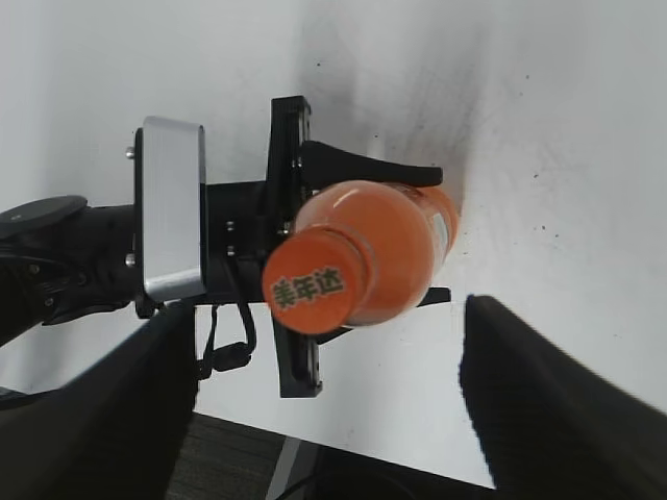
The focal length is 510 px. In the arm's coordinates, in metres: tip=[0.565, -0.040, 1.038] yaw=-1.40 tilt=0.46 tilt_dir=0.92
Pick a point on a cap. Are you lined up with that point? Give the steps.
Cap: at (317, 281)
Where the gripper would land: (364, 306)
Offset right in the picture ≈ -0.012 m
Offset up in the picture ≈ 0.008 m
Picture right, in the arm's axes = (cos(yaw), sin(yaw)) = (cos(-1.40), sin(-1.40)) = (0.170, -0.985)
Picture up, in the arm's axes = (-sin(yaw), cos(yaw)) = (0.985, 0.170)
Move = offset right × picture right + offset up × picture up = -0.012 × (0.170, -0.985) + 0.008 × (0.985, 0.170) = (0.006, 0.013) m
New position = tip + move = (0.565, -0.040) + (0.006, 0.013) = (0.571, -0.027) m
Length of the move = √(0.006² + 0.013²) = 0.014 m
Lined up (within 0.02 m)? 0.014 < 0.02, so yes
